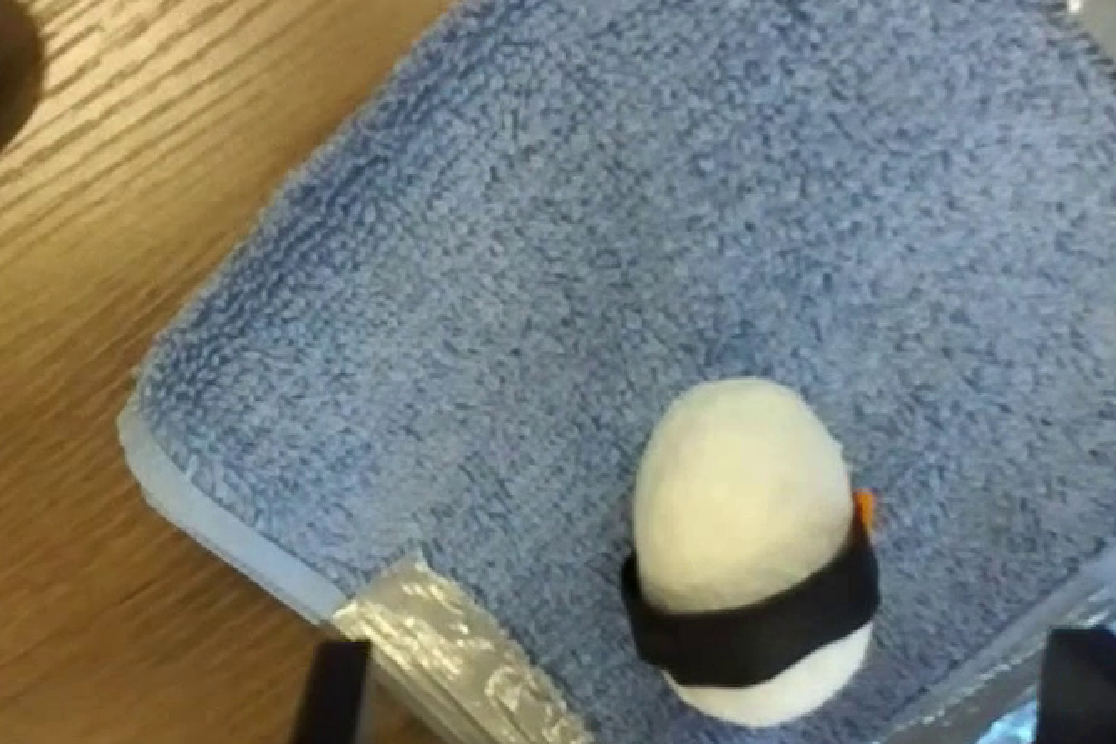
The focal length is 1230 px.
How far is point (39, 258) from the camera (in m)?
0.233
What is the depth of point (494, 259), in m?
0.209
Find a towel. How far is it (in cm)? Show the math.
Pixel: (778, 156)
Endpoints: (428, 34), (1006, 634)
Size in pixels = sqrt((1006 - 428)**2 + (634 - 34)**2) = 833 px
Physical size ~ 14.9 cm
Distance = focal length * physical size / size in pixels = 1230 * 14.9 / 833 = 22.0 cm
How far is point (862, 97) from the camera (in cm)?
19.8
